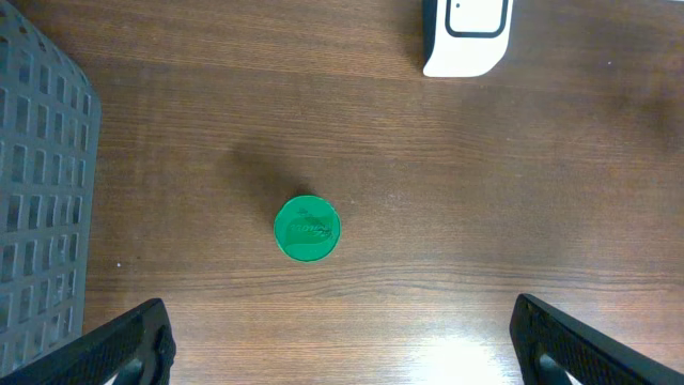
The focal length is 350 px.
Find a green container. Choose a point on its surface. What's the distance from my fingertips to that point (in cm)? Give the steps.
Where the fingertips would meet: pixel (339, 316), depth ≈ 9.5 cm
Green container: pixel (307, 228), depth ≈ 34.0 cm
Ahead = object depth - fingertip depth = 34.0 - 9.5 = 24.5 cm
Right of the fingertips ≈ -3.4 cm
Down from the fingertips ≈ 0.1 cm
Total distance = sqrt(ahead^2 + right^2 + down^2) = sqrt(24.5^2 + (-3.4)^2 + 0.1^2) = 24.7 cm
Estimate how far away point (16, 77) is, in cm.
24.3
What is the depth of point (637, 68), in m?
0.499
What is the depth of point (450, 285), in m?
0.446
